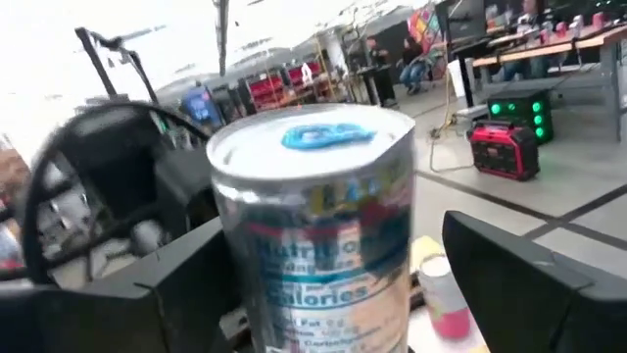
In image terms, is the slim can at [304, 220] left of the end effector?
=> yes
